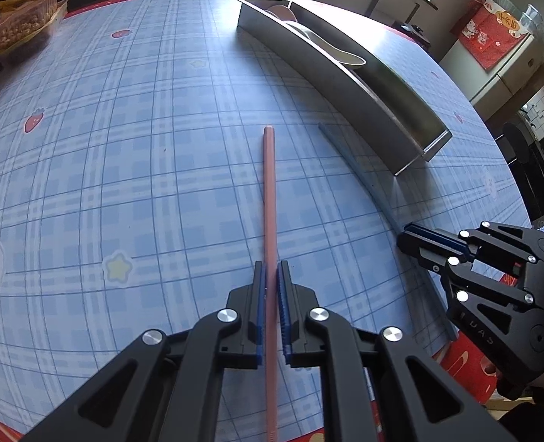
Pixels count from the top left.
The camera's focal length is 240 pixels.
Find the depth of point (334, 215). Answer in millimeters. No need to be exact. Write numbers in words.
One hundred fifty-eight millimetres.

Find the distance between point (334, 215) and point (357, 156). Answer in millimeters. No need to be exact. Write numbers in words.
Sixty-four millimetres.

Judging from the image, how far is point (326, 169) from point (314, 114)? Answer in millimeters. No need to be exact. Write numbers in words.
Fifty-nine millimetres.

